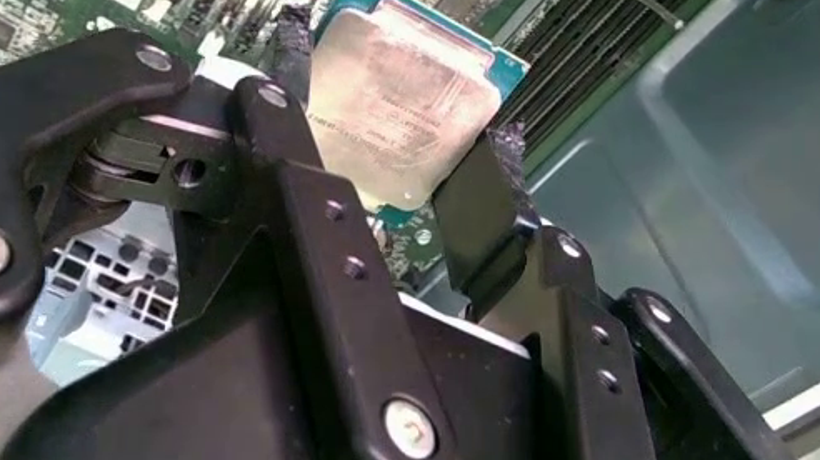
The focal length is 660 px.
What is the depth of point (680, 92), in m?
0.245
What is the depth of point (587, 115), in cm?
27.6
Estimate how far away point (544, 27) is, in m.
0.253
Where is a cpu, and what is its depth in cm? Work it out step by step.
Pixel: (404, 92)
Edge pixels: (313, 52), (470, 144)
Span in pixels = sqrt((470 - 313)**2 + (144 - 52)**2) = 182 px
Real span ~ 4.1 cm
Distance = focal length * real span / span in pixels = 660 * 4.1 / 182 = 14.9 cm
